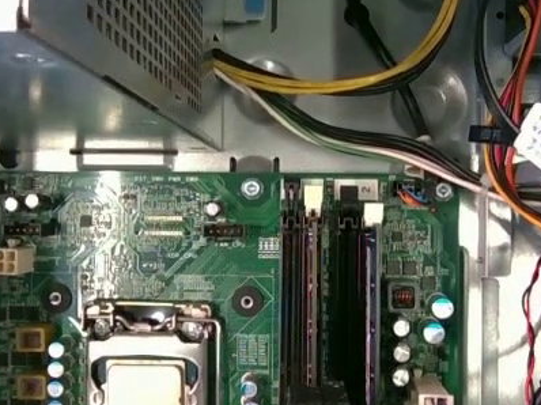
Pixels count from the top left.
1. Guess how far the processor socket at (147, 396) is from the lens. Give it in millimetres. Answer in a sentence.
From the lens, the processor socket at (147, 396) is about 203 mm away.
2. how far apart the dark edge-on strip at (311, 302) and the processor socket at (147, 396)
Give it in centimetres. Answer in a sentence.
The estimated distance from the processor socket at (147, 396) to the dark edge-on strip at (311, 302) is 7.1 cm.
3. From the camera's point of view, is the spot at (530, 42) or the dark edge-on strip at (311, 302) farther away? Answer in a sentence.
Out of the dark edge-on strip at (311, 302) and the spot at (530, 42), the one further from the camera is the dark edge-on strip at (311, 302).
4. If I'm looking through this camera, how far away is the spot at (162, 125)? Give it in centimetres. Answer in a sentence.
From where the picture was taken, the spot at (162, 125) is about 14.7 cm away.
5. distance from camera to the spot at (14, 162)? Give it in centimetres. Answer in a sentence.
The estimated depth of the spot at (14, 162) from the camera is 22.0 cm.
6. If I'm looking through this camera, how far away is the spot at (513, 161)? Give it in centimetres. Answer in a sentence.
The distance between the lens and the spot at (513, 161) is 17.2 cm.
